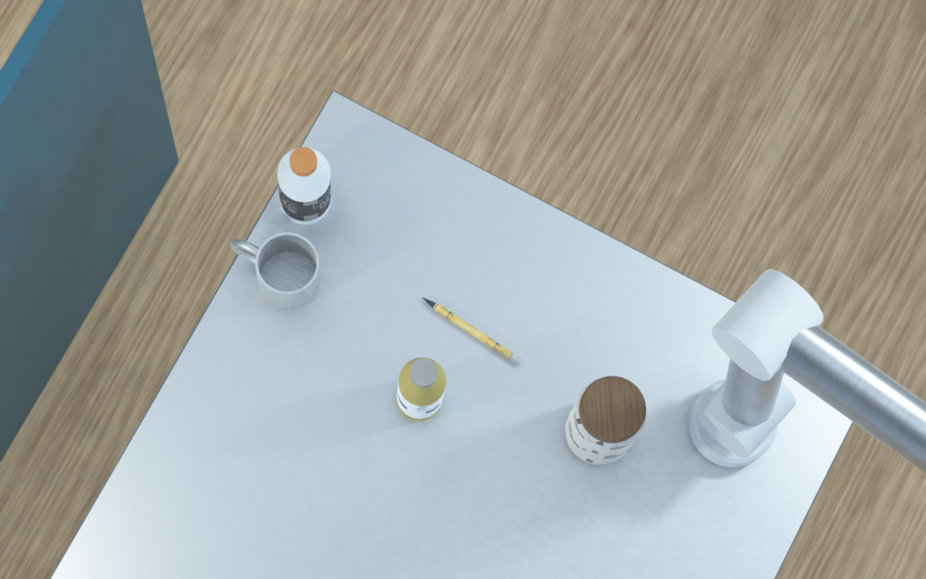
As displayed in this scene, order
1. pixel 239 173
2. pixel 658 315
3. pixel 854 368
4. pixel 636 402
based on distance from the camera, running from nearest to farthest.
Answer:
pixel 854 368 → pixel 636 402 → pixel 658 315 → pixel 239 173

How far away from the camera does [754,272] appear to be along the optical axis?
344.7cm

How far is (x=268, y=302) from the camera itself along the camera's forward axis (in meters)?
2.625

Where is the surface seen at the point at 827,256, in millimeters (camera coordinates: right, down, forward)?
(548, -49, 3459)

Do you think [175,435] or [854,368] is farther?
[175,435]

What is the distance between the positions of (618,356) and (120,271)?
1028 mm

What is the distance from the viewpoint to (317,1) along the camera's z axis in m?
3.512

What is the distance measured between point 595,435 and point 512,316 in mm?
228

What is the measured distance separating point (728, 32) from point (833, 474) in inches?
27.42

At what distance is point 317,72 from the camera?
348.5 centimetres

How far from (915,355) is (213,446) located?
127.5 centimetres

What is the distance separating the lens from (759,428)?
2.490m

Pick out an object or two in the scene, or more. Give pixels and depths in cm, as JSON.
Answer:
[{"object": "bottle", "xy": [304, 185], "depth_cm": 253.0}, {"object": "mug", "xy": [283, 268], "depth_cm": 263.4}]

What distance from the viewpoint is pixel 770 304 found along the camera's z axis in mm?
2211

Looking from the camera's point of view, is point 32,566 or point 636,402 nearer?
point 636,402

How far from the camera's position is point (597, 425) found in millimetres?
2468

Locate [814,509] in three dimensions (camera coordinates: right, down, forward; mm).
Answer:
(513, 321, 3367)

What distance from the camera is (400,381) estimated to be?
250.4cm
